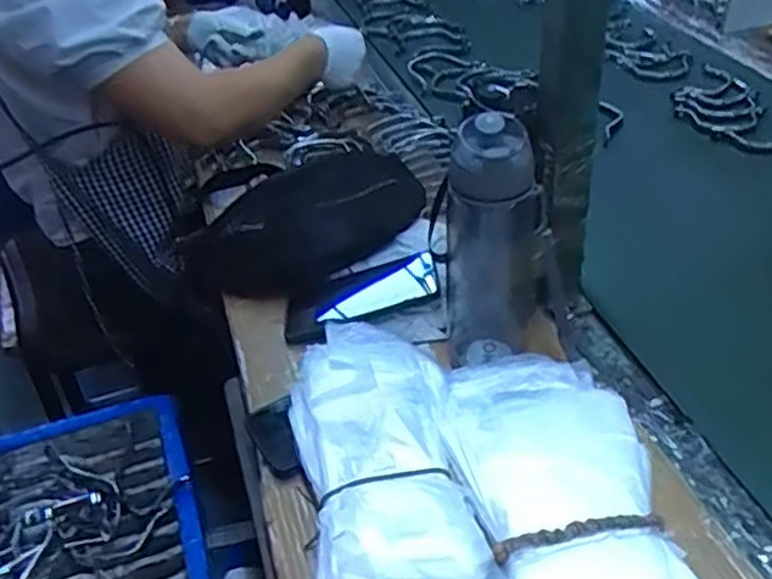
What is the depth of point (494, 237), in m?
0.61
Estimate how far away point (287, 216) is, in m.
0.80
